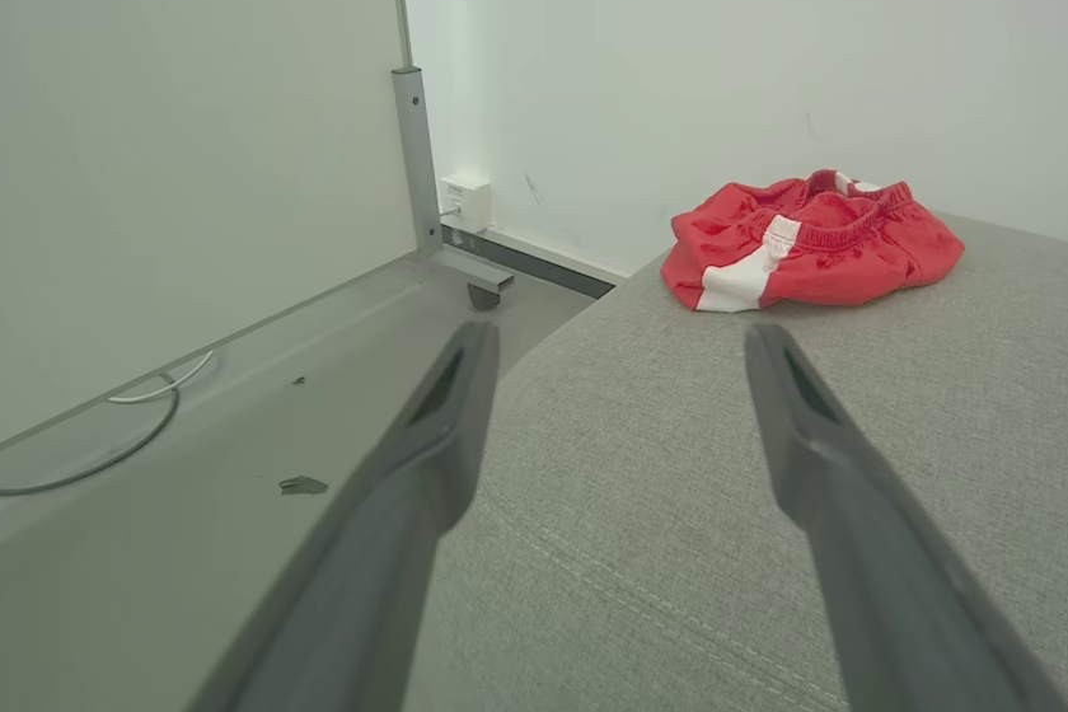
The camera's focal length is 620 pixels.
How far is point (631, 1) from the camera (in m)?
0.82
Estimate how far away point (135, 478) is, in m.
0.70
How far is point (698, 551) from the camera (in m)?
0.25
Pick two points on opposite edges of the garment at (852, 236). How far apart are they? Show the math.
True span: about 19.3 cm
Edge pixels: (672, 247), (952, 231)
Span in pixels = sqrt((952 - 672)^2 + (247 - 231)^2) = 280 px
